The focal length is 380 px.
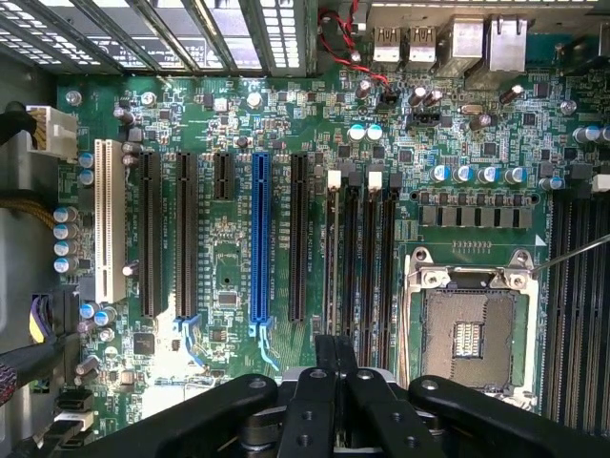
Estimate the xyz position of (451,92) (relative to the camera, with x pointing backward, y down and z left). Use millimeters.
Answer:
(-203, -77, -80)

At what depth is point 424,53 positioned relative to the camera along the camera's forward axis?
0.186m

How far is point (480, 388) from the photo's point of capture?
20.9 centimetres

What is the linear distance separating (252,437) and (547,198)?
0.643ft

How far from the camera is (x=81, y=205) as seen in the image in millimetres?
207

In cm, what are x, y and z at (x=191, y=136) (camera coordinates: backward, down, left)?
(-20.7, -5.3, 6.3)

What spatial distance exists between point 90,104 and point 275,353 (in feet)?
0.569

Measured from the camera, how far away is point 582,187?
19.2 cm

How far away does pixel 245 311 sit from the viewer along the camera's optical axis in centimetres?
21.2

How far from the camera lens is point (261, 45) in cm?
16.5

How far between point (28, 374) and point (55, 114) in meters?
0.124

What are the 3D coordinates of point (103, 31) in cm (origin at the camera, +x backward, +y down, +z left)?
(-15.7, -8.5, 8.5)

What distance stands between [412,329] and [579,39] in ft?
0.573

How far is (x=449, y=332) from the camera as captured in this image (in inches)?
8.18

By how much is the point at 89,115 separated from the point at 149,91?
0.036 m

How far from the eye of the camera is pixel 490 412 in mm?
92

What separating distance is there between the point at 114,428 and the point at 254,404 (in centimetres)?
16.7

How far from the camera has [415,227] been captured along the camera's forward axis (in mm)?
207
